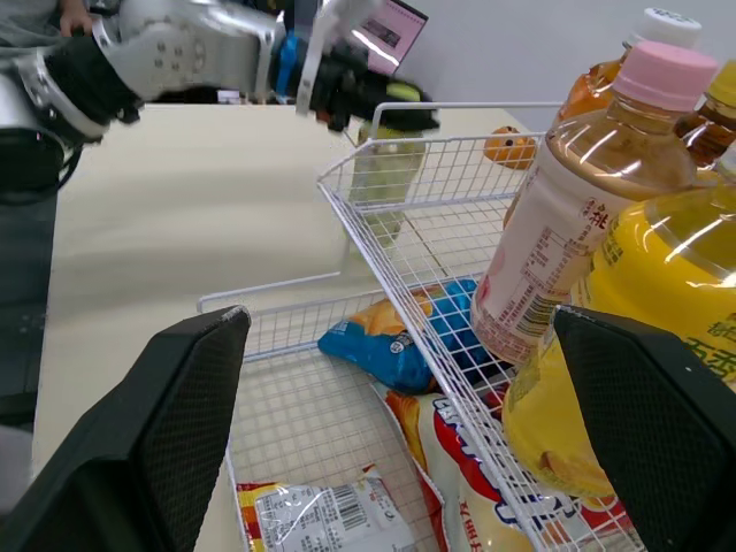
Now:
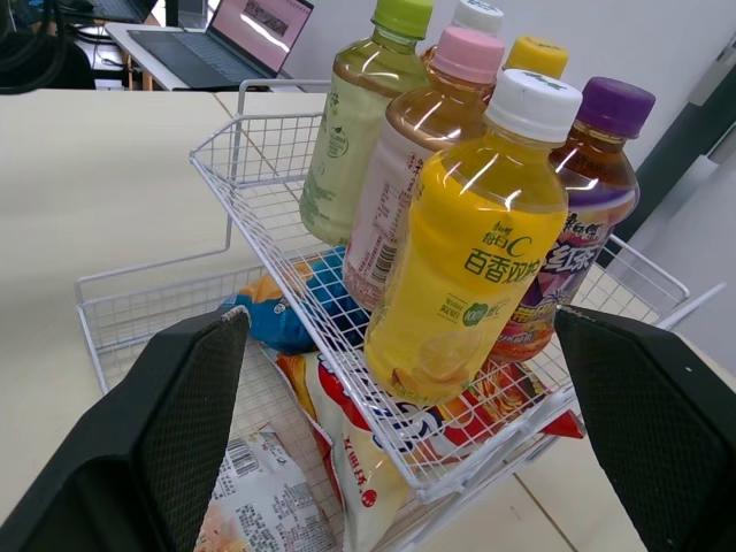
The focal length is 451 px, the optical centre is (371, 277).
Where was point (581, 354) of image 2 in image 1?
on the gripper
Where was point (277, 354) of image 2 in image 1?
[387, 391]
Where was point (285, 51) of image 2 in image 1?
[395, 64]
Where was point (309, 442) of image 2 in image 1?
[414, 491]
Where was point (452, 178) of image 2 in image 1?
[658, 238]
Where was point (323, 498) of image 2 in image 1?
out of view
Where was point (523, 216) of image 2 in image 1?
out of view
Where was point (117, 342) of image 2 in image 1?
hidden
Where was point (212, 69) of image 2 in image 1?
hidden
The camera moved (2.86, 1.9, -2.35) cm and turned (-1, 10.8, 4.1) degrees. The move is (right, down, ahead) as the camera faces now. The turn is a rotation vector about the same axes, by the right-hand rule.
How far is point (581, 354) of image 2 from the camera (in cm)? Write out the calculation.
Match in image 1: it moves with the camera, so can't triangulate
Depth by eye ≈ 9.3 cm
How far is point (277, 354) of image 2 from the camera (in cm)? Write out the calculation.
Match in image 1: (387, 391)
Lens distortion: small
Without the rotation = (387, 391) rotated by (1, -10.8, -4.1) degrees = (310, 385)
Parallax in x = 310 − 277 = 33 px
Pixels from centre = 310 − 371 = -61 px
Depth = (focal length × move right − pixels from centre × move ahead) / parallax = (451 × 2.86 − (-61) × (-2.35)) / 33 = (1289.86 − 143.35) / 33 = 1146.51 / 33 = 34.7 cm
